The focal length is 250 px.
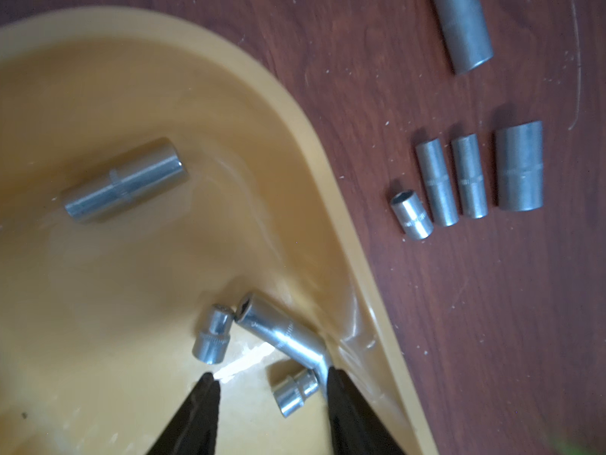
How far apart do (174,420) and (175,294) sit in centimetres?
6.7

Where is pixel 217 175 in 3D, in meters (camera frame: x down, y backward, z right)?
(-0.024, -0.122, -0.043)

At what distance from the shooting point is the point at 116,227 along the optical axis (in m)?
0.111

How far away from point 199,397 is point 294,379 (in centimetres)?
8.0

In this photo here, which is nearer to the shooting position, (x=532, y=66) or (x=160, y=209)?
(x=160, y=209)

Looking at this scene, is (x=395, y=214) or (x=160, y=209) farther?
(x=395, y=214)

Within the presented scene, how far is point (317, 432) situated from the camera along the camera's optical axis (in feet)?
0.505

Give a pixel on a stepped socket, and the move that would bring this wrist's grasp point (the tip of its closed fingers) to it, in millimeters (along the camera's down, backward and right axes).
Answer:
(125, 181), offset (-70, -6, -66)

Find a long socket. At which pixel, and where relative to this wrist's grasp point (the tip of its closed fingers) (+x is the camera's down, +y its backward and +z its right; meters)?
(280,334), offset (0.001, -0.036, -0.002)

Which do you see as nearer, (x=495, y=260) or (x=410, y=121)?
(x=410, y=121)

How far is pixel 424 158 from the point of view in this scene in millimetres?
152

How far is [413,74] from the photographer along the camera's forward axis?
15.0 centimetres

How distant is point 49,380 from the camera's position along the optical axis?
0.353 feet

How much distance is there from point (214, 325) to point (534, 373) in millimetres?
238

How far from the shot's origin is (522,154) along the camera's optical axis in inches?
6.39

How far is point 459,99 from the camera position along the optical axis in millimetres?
160

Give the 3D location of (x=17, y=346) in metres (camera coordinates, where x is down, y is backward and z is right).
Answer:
(0.051, -0.103, -0.131)

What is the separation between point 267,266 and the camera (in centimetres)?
13.4

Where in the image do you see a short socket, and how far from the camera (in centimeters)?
[295, 391], 13.7 centimeters

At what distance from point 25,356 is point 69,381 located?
22mm
